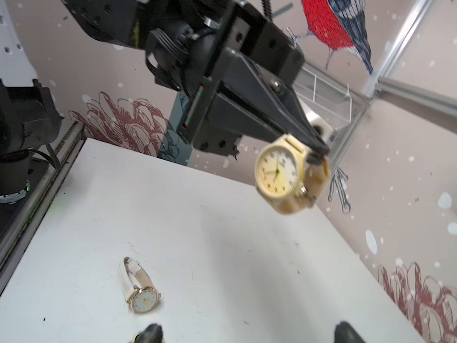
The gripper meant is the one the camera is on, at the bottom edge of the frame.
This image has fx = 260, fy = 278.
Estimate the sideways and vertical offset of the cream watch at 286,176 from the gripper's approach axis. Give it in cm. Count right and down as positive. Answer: 2.1, -2.4
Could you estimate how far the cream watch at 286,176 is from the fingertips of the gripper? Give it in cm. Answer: 8.6
